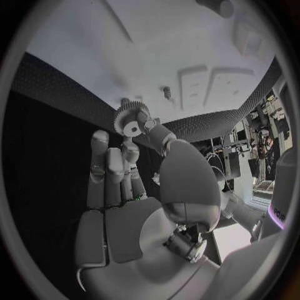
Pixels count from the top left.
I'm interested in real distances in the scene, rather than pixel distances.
How far is the spot at pixel <160, 105> located from the spot at pixel <173, 71>?
=> 9.5 centimeters
At what distance from the camera does the spot at pixel <104, 67> appear?
=> 9.6 centimeters
In this picture, how far from the camera is the spot at pixel <202, 123>?
=> 31.9 centimeters
How long would a straight line from the spot at pixel <202, 123> to the spot at pixel <207, 96> be?
=> 18.6 centimeters
Is the separation between the spot at pixel <207, 96> and the camera under 40 centimeters?
=> yes
